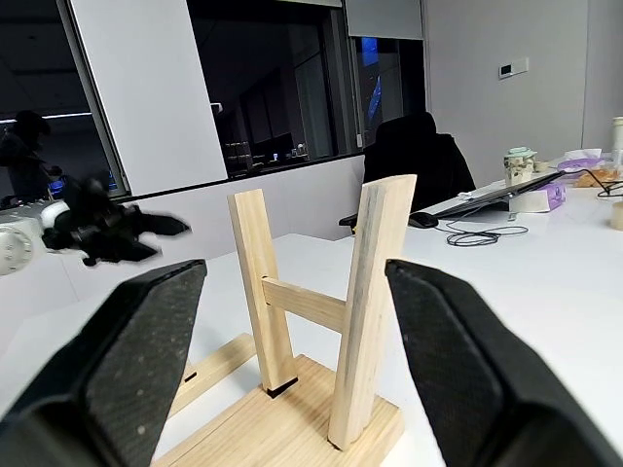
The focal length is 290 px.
Pixel x=431, y=365 is at a depth of 7 centimetres.
From the look of it, pixel x=282, y=333 is 32 centimetres from the camera.
Pixel x=257, y=280 appears at a camera distance of 30 centimetres.
Along the camera's viewing axis, pixel x=127, y=449 is 6 centimetres out.
The z-distance from the camera to pixel x=533, y=286 is 45 centimetres.
Looking through the camera, pixel x=464, y=345 is about 6 centimetres away.
From the viewpoint of this photo, pixel x=438, y=416 is 7 centimetres away.
